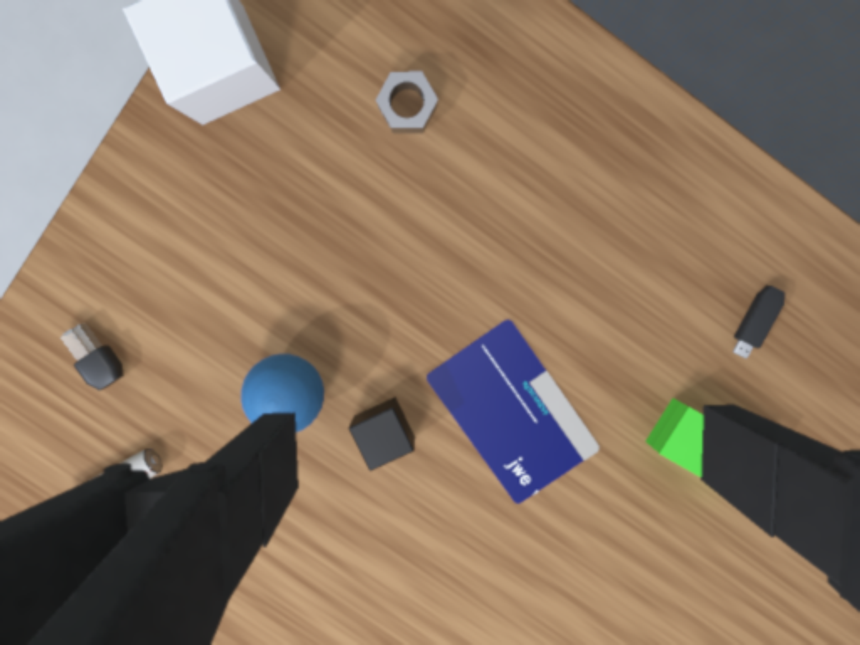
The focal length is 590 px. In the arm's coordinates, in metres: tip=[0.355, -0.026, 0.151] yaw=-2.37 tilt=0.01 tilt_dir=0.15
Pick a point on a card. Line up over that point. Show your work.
Card: at (513, 412)
Spot straight below the gripper: (465, 353)
Offset right in the picture ≈ 0.024 m
Offset up in the picture ≈ -0.031 m
Picture right, in the arm's axes = (cos(yaw), sin(yaw)) = (cos(-2.37), sin(-2.37)) = (-0.717, -0.697)
Picture up, in the arm's axes = (-sin(yaw), cos(yaw)) = (0.697, -0.717)
Move = offset right × picture right + offset up × picture up = 0.024 × (-0.717, -0.697) + (-0.031) × (0.697, -0.717) = (-0.039, 0.005) m
Goal = tip + move = (0.355, -0.026) + (-0.039, 0.005) = (0.316, -0.021) m
Length of the move = √((-0.039)² + 0.005²) = 0.039 m
Lined up before the move (within 0.02 m)? 0.039 ≥ 0.02, so no
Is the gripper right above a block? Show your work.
Block: at (382, 434)
Spot straight below the gripper: (465, 353)
Offset right in the picture ≈ -0.042 m
Offset up in the picture ≈ -0.035 m
Picture right, in the arm's axes = (cos(yaw), sin(yaw)) = (cos(-2.37), sin(-2.37)) = (-0.717, -0.697)
Picture up, in the arm's axes = (-sin(yaw), cos(yaw)) = (0.697, -0.717)
Move = offset right × picture right + offset up × picture up = -0.042 × (-0.717, -0.697) + (-0.035) × (0.697, -0.717) = (0.006, 0.054) m
Goal = tip + move = (0.355, -0.026) + (0.006, 0.054) = (0.361, 0.028) m
Length of the move = √(0.006² + 0.054²) = 0.054 m
Lined up (within 0.02 m)? 0.054 ≥ 0.02, so no
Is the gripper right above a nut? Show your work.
Nut: at (402, 84)
Spot straight below the gripper: (465, 353)
Offset right in the picture ≈ -0.030 m
Offset up in the picture ≈ 0.133 m
Picture right, in the arm's axes = (cos(yaw), sin(yaw)) = (cos(-2.37), sin(-2.37)) = (-0.717, -0.697)
Picture up, in the arm's axes = (-sin(yaw), cos(yaw)) = (0.697, -0.717)
Move = offset right × picture right + offset up × picture up = -0.030 × (-0.717, -0.697) + 0.133 × (0.697, -0.717) = (0.114, -0.074) m
Goal = tip + move = (0.355, -0.026) + (0.114, -0.074) = (0.469, -0.100) m
Length of the move = √(0.114² + (-0.074)²) = 0.136 m
Lined up (within 0.02 m)? 0.136 ≥ 0.02, so no
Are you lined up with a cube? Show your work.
Cube: at (202, 54)
Spot straight below the gripper: (465, 353)
Offset right in the picture ≈ -0.114 m
Offset up in the picture ≈ 0.137 m
Picture right, in the arm's axes = (cos(yaw), sin(yaw)) = (cos(-2.37), sin(-2.37)) = (-0.717, -0.697)
Picture up, in the arm's axes = (-sin(yaw), cos(yaw)) = (0.697, -0.717)
Move = offset right × picture right + offset up × picture up = -0.114 × (-0.717, -0.697) + 0.137 × (0.697, -0.717) = (0.177, -0.019) m
Goal = tip + move = (0.355, -0.026) + (0.177, -0.019) = (0.532, -0.045) m
Length of the move = √(0.177² + (-0.019)²) = 0.178 m
Lined up (within 0.02 m)? 0.178 ≥ 0.02, so no
